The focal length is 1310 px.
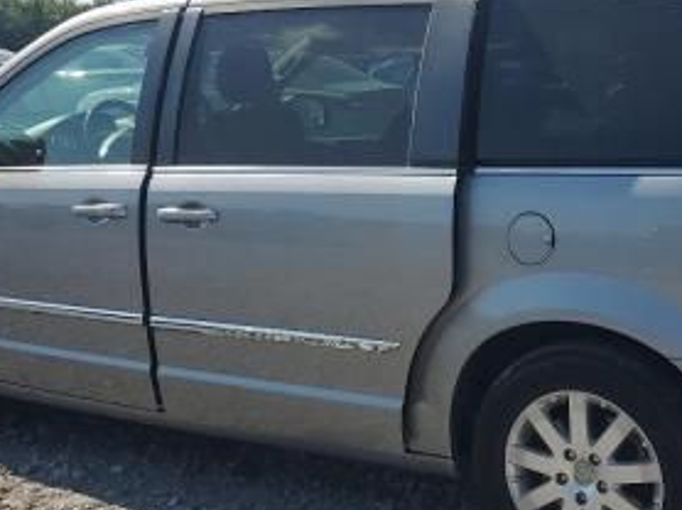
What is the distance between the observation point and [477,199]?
388cm

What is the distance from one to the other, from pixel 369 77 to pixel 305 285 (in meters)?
0.71

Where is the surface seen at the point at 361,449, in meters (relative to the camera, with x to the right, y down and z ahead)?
(0.07, 0.64, 4.32)

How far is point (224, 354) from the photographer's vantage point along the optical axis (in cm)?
454

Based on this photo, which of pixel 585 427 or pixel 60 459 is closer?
pixel 585 427

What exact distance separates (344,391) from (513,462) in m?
0.65

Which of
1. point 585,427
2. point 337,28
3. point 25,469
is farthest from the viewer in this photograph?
point 25,469

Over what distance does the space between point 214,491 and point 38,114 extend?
165cm

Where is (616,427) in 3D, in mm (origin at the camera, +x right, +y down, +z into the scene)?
(782, 492, 3666)

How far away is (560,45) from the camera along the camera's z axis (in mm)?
3888

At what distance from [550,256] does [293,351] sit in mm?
1028

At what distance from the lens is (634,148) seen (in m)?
3.67

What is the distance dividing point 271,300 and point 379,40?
0.92 meters

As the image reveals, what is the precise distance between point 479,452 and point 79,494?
1.73 meters

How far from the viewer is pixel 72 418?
5861 millimetres

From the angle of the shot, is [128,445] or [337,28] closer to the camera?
[337,28]

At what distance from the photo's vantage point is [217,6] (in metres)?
4.79

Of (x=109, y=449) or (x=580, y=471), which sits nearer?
(x=580, y=471)

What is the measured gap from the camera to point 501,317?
12.5 ft

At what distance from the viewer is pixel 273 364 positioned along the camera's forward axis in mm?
4409

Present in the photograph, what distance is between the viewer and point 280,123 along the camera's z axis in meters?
4.48

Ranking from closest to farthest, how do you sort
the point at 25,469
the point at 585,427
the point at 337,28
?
the point at 585,427 → the point at 337,28 → the point at 25,469

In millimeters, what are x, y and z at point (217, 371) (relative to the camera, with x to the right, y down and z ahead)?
(-422, 401, 4583)
